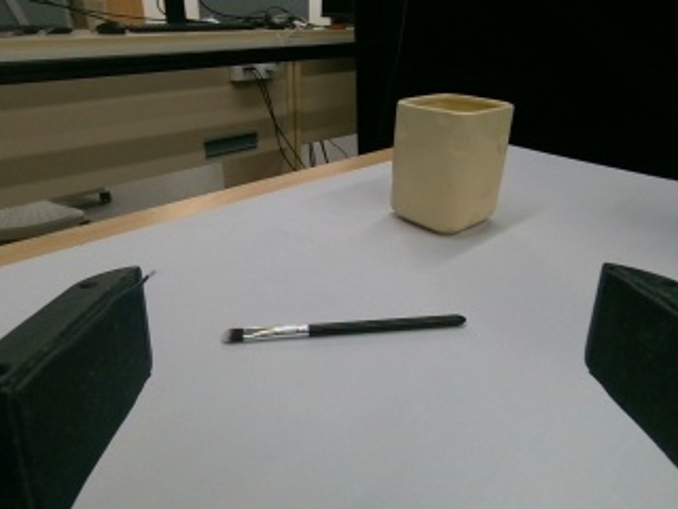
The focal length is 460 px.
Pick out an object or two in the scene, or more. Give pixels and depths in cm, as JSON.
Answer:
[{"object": "cup", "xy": [450, 162], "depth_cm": 38.4}, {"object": "brush", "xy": [346, 327], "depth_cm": 29.2}]

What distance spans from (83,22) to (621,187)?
192.0 cm

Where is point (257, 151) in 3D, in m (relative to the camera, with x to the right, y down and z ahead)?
(-0.308, -0.387, 1.721)

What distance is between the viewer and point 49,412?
5.9 centimetres

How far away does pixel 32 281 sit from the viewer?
1.119 ft

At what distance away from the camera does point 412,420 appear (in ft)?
0.759

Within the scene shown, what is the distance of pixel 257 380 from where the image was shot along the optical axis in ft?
0.831

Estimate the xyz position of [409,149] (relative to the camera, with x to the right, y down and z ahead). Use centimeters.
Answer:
(6.2, -9.2, 40.7)

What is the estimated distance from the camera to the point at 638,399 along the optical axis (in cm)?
8.2

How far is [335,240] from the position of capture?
16.15 inches

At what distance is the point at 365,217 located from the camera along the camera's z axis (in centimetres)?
45.9

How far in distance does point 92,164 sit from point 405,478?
4.734 ft

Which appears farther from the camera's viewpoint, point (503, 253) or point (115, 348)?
point (503, 253)

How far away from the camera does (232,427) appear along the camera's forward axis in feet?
0.736

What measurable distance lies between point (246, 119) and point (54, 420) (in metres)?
1.685

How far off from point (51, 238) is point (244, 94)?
1282mm

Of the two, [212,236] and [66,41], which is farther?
[66,41]

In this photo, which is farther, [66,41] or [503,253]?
[66,41]
